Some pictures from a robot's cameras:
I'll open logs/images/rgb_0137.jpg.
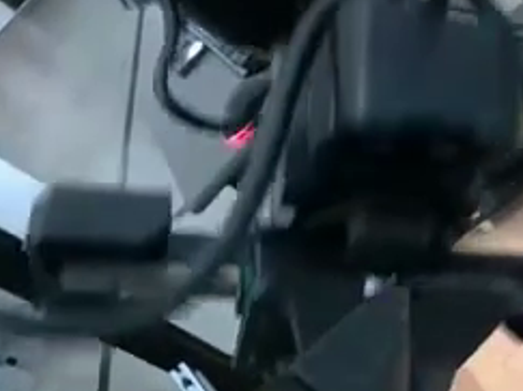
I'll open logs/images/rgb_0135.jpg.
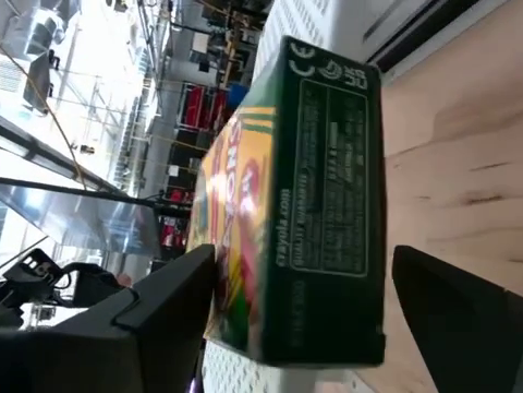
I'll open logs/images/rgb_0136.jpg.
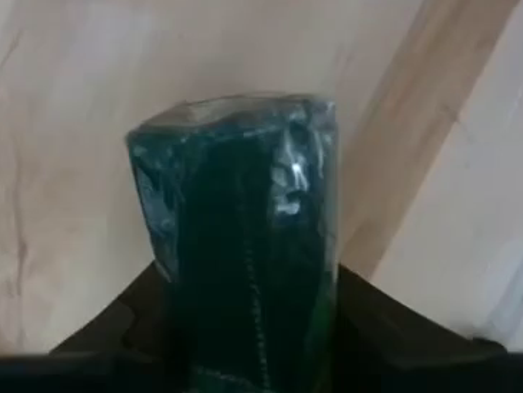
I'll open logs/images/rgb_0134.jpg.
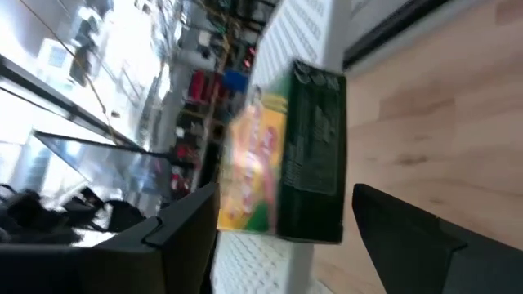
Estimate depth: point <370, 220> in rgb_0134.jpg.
~0.09 meters.

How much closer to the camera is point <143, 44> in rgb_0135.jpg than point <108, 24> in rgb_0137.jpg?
1.09 meters.

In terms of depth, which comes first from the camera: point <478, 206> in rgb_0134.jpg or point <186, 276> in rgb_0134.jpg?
Point <186, 276> in rgb_0134.jpg.

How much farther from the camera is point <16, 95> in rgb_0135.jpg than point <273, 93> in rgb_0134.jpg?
3.13 meters.

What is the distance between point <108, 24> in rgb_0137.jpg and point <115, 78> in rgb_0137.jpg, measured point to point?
~0.75 meters.

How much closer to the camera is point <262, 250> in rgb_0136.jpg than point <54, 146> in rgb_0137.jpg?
4.87 meters.

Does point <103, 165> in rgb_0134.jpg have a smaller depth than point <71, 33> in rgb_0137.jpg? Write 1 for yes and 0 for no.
1

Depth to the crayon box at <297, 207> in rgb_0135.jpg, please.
~0.08 meters.

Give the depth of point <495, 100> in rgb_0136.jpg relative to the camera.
~0.15 meters.

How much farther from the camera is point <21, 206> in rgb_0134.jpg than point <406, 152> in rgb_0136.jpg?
0.28 meters.

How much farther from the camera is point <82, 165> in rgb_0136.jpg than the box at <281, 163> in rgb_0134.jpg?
0.03 meters.

